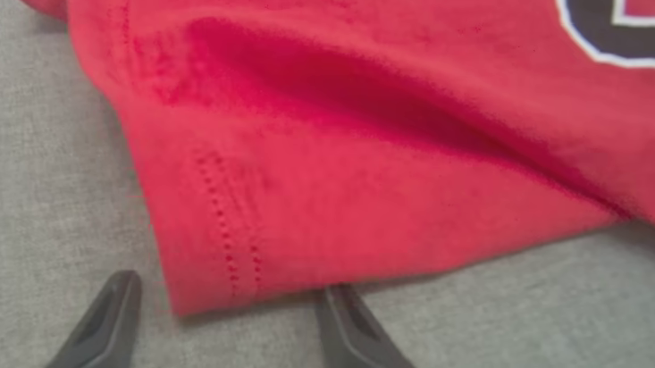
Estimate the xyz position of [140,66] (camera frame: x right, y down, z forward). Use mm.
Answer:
(-47, -30, 110)

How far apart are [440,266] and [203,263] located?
0.060 meters

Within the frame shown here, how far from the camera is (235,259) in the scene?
0.288ft

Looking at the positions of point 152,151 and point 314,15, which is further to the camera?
point 314,15

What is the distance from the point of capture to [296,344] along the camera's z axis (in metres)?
0.096

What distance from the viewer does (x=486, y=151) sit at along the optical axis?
127 millimetres

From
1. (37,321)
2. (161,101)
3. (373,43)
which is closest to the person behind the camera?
(37,321)

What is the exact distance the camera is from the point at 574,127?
0.410 feet

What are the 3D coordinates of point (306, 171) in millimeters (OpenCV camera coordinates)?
(-5, -3, 106)

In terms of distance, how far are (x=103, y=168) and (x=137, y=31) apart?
0.037 m

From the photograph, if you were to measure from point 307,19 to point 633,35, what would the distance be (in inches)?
3.71

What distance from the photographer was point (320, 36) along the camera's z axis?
120 millimetres

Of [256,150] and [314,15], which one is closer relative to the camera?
[256,150]

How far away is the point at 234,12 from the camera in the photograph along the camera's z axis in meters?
0.120

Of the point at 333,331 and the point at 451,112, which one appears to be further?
the point at 451,112

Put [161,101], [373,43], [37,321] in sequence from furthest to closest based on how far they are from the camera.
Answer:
[373,43], [161,101], [37,321]

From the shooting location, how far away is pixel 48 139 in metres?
0.112

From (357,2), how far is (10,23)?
0.388 feet

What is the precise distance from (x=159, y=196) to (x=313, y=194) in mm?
35

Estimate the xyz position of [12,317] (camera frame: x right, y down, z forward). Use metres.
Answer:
(-0.067, 0.028, 0.080)

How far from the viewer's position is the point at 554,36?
0.473 feet

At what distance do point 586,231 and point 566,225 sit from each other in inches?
0.61

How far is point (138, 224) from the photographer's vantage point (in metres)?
0.103
